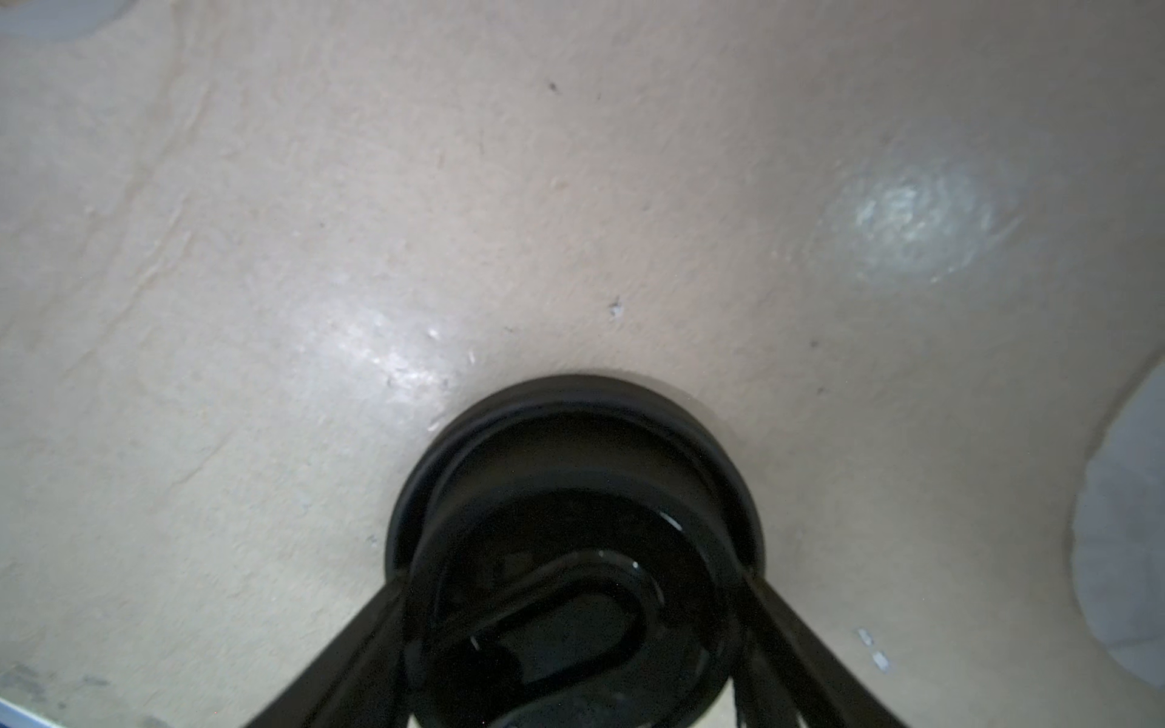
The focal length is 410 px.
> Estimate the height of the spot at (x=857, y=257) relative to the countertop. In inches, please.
0.0 inches
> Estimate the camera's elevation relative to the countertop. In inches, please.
3.6 inches
